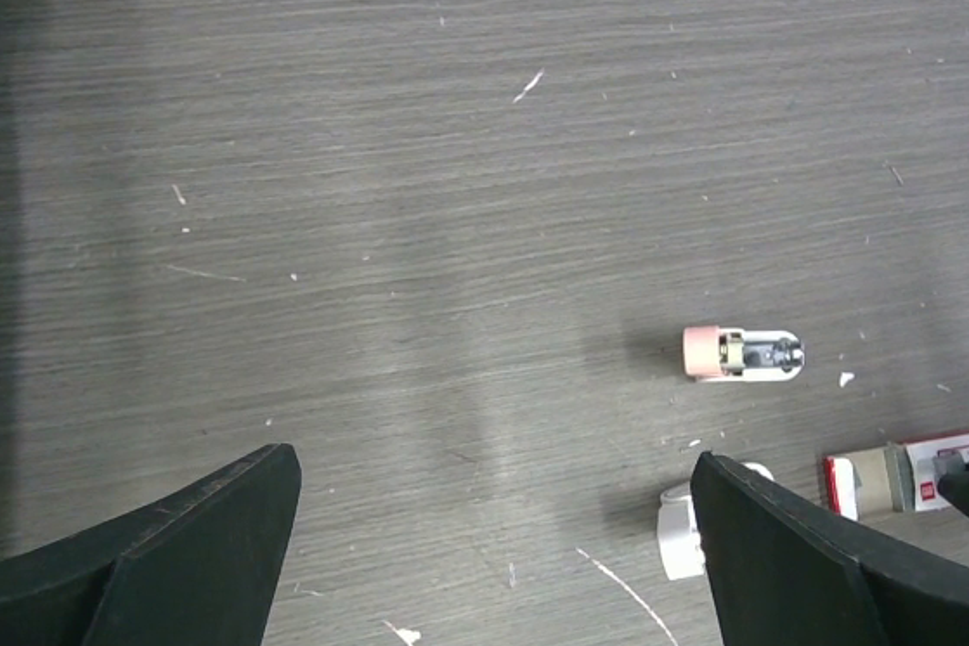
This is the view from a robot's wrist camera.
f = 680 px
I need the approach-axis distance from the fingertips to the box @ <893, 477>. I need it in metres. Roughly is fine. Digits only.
0.12
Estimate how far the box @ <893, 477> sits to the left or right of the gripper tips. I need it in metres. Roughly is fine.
0.22 right
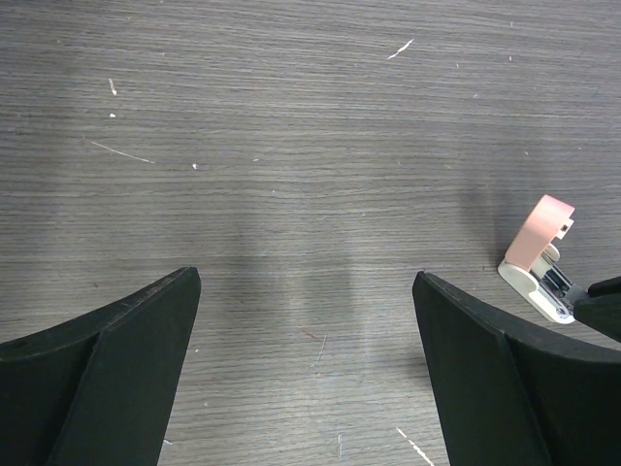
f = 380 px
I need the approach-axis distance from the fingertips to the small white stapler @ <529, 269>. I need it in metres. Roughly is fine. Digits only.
0.05
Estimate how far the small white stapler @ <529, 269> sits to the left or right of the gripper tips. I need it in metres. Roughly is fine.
0.13 right
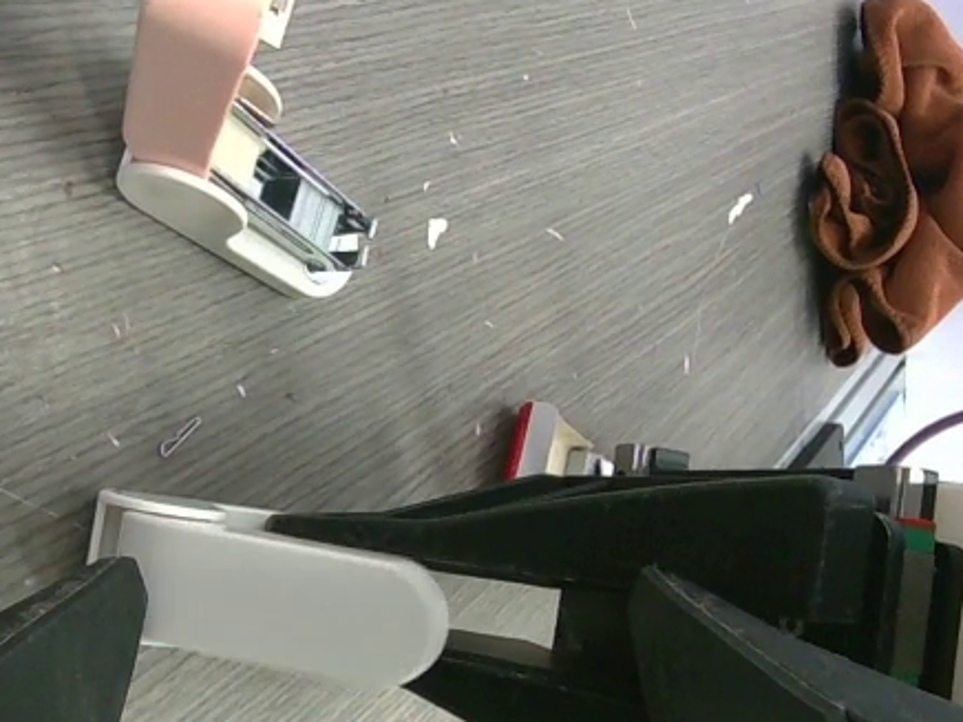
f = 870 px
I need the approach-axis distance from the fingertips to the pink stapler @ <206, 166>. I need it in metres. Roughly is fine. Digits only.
0.06
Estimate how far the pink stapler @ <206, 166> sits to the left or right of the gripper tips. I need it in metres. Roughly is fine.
0.03 left
